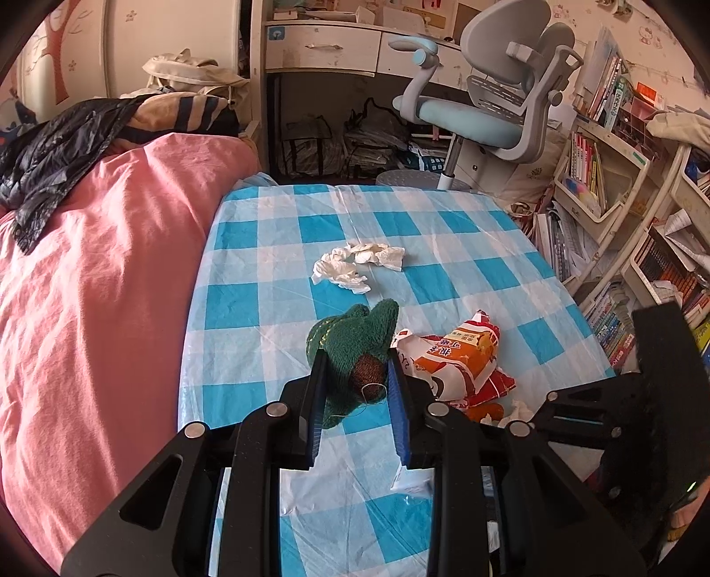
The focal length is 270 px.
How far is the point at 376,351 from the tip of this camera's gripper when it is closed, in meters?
0.023

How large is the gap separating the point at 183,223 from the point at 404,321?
301 mm

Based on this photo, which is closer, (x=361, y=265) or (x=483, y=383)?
(x=483, y=383)

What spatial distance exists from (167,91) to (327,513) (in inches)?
39.15

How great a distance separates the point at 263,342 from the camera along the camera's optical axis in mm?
234

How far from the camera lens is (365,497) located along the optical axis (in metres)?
0.156

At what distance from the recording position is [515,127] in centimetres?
53.0

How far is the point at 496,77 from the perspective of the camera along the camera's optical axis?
45.1cm

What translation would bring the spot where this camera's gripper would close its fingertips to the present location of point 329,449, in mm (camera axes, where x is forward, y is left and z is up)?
(49, 18, -86)

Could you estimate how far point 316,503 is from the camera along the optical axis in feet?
0.487

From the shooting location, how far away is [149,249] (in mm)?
245

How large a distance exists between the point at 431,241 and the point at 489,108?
51.8cm

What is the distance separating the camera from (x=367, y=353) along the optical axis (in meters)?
0.111

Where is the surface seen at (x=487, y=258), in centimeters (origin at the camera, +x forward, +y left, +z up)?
(35.4, -19.0, 4.3)

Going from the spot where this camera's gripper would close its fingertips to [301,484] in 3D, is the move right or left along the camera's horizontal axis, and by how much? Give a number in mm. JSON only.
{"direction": "left", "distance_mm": 37}

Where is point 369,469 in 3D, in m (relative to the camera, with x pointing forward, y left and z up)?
(0.172, -0.012, -0.135)

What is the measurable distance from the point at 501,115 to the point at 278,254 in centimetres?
68.6

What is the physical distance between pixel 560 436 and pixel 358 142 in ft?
4.612

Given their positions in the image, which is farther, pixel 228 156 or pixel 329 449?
pixel 228 156

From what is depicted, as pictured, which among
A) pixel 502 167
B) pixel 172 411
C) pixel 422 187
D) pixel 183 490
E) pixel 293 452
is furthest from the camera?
pixel 422 187

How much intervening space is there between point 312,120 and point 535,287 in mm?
1416

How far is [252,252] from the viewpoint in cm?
30.8

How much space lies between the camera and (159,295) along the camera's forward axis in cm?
23.3

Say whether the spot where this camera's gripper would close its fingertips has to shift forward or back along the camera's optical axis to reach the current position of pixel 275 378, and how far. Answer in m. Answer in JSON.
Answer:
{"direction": "forward", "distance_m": 0.083}

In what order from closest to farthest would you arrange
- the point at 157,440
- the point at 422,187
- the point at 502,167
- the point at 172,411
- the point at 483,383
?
1. the point at 157,440
2. the point at 172,411
3. the point at 483,383
4. the point at 502,167
5. the point at 422,187

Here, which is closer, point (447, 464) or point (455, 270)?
point (447, 464)

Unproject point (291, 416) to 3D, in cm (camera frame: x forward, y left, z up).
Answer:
(7.8, 1.9, -4.0)
